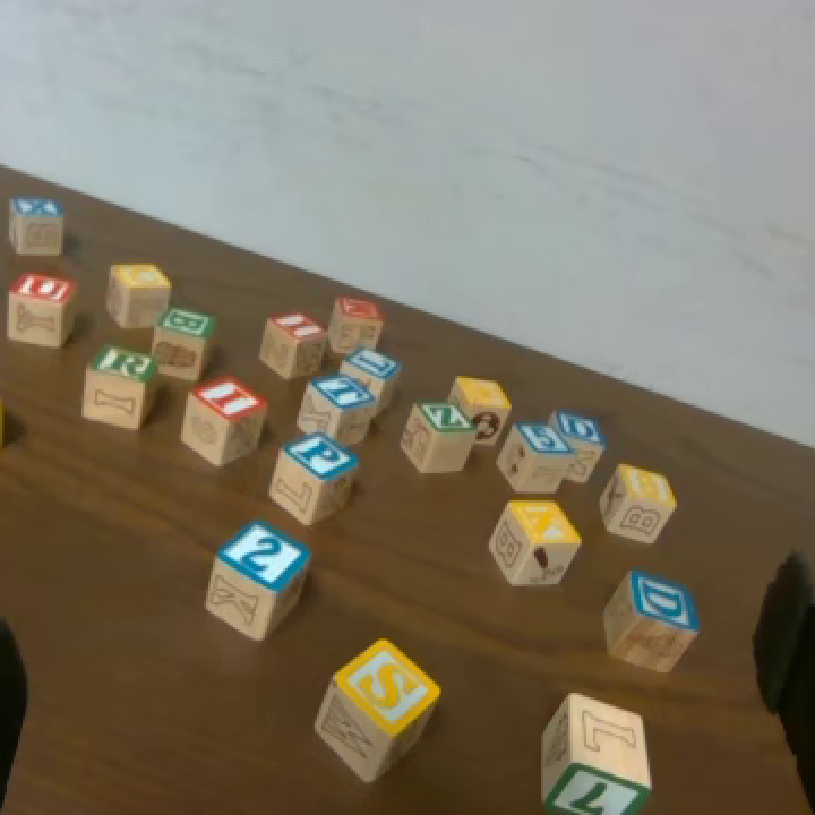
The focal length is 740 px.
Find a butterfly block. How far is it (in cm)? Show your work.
Location: (311, 483)
Edge pixels: (290, 513), (334, 442)
Apparent size = sqrt((334 - 290)^2 + (513 - 442)^2) = 84 px
Real size ≈ 4.1 cm
Depth = focal length * real size / apparent size = 740 * 4.1 / 84 = 36.1 cm
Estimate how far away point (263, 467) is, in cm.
38.9
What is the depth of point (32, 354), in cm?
41.6
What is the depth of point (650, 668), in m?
0.35
